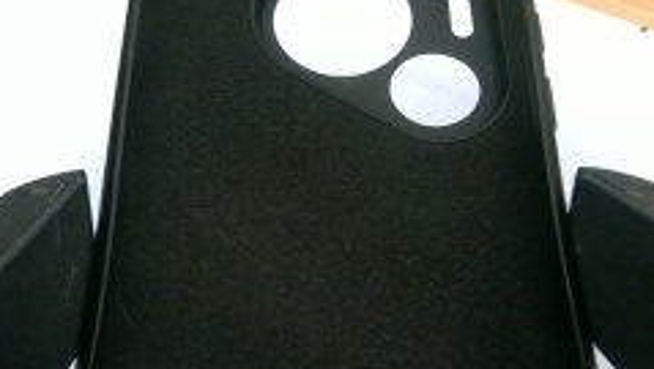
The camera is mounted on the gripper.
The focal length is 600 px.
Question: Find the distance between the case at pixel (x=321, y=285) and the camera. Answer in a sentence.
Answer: Its depth is about 0.087 m.

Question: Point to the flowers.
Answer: The camera can't see the flowers from here.

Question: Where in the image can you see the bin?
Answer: This photo doesn't show any bin.

